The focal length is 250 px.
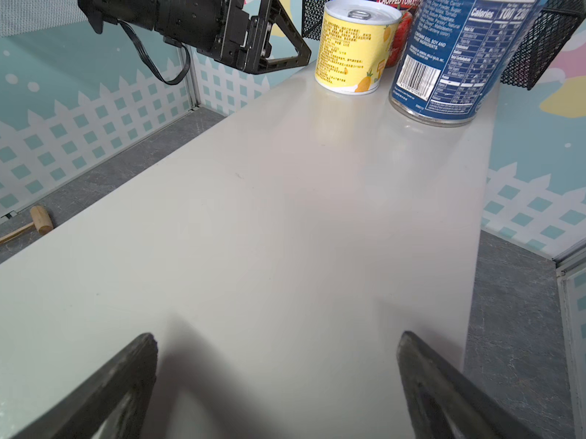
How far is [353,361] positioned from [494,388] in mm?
487

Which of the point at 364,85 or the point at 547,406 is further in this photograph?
the point at 547,406

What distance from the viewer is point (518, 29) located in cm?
18.3

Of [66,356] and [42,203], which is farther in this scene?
[42,203]

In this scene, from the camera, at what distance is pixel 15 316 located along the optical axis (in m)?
0.105

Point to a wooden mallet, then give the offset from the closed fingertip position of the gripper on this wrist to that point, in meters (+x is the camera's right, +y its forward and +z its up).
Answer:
[40,220], offset (-0.555, 0.415, 0.045)

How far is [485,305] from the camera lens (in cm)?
52.2

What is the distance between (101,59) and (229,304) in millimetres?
840

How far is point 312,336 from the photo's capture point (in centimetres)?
11.4

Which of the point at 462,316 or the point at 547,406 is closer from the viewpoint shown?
the point at 462,316

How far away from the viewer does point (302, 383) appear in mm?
103

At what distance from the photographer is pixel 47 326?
104mm

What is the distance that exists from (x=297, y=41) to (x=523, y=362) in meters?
0.609

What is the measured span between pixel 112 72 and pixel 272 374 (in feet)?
2.911

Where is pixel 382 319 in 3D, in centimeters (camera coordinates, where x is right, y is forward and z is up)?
(4.2, 12.2, -4.5)

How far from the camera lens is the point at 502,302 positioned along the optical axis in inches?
20.90

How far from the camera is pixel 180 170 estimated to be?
0.172 meters

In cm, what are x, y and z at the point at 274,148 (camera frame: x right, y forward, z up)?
(-1.5, 19.6, 5.4)
